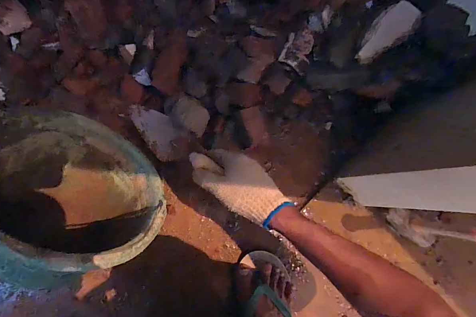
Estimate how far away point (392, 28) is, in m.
0.473
